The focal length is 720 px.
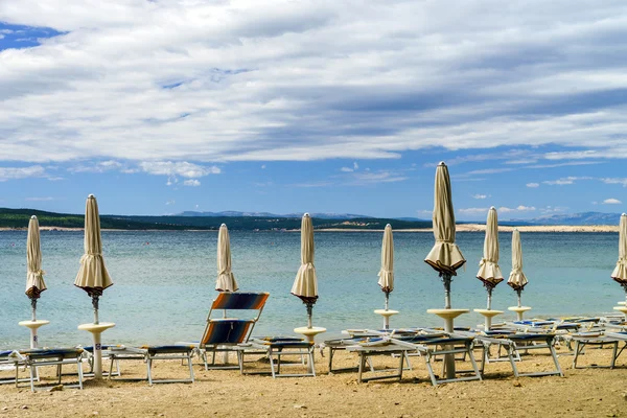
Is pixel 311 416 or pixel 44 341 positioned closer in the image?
pixel 311 416

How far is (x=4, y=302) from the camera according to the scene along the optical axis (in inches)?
999

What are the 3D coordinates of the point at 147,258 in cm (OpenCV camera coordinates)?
(-1330, 399, 5756)

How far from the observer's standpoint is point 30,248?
35.0 feet

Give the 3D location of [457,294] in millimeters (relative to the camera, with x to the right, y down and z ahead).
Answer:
(5843, 3463, 29141)

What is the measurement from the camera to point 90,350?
973cm

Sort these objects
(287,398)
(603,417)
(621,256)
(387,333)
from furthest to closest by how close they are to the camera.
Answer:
(621,256), (387,333), (287,398), (603,417)

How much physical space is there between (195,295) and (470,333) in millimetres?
19919

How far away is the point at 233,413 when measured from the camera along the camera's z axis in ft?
21.4

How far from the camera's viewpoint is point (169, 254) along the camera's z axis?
6425 cm

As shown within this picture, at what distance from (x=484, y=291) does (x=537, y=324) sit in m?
18.9

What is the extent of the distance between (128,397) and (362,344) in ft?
8.65

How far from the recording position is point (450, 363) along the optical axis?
26.0 feet

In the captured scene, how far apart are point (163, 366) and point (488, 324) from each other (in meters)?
5.13

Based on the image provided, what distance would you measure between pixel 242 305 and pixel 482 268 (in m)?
4.15

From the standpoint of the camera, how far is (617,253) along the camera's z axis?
231ft

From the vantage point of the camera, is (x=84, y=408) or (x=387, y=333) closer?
(x=84, y=408)

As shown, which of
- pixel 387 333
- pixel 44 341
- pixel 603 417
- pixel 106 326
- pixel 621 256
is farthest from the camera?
pixel 44 341

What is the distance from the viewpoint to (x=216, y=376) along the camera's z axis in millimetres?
9516

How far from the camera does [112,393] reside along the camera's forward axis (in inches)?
301

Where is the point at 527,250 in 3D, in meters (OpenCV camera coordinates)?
(23.71, 4.58, 79.50)

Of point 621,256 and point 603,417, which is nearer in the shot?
point 603,417

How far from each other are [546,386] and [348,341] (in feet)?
9.53
